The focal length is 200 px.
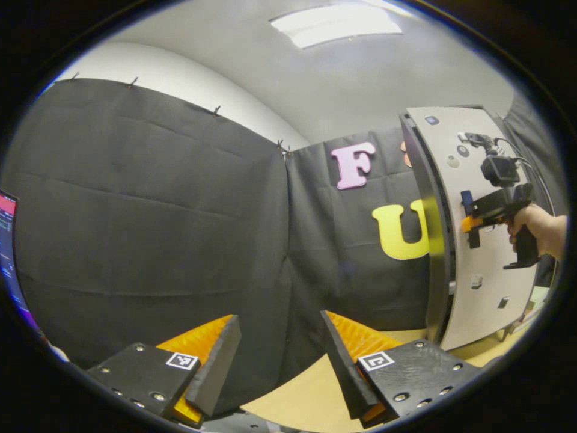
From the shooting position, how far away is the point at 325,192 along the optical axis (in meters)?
1.137

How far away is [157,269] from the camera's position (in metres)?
0.537

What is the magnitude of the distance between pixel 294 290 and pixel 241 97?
82.90 inches

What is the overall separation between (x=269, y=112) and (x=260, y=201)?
171.3 cm

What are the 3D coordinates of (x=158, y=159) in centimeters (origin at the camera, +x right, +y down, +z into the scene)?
(-53.0, -27.2, 61.7)

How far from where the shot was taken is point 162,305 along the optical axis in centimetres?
50.2

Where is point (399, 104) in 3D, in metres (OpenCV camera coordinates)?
(1.498, -1.679, 1.765)

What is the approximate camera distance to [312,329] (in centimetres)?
95.5

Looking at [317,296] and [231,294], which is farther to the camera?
[317,296]

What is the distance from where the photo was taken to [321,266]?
3.298ft

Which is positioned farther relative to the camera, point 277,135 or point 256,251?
point 277,135

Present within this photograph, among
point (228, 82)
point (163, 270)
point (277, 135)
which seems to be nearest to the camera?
point (163, 270)

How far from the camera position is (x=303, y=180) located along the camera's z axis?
1.239 meters

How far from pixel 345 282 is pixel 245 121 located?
175.3 cm

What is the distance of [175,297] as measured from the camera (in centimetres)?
55.6

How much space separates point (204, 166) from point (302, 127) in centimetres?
225.0

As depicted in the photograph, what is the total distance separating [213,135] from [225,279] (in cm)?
84.1

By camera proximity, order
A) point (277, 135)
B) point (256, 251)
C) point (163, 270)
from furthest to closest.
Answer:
point (277, 135)
point (256, 251)
point (163, 270)

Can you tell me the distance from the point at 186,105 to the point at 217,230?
791mm

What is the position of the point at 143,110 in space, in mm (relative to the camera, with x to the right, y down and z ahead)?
(-652, -554, 540)

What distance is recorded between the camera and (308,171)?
1.251 meters

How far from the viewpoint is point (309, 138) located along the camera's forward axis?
285.6 cm

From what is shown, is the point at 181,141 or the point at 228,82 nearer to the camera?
the point at 181,141
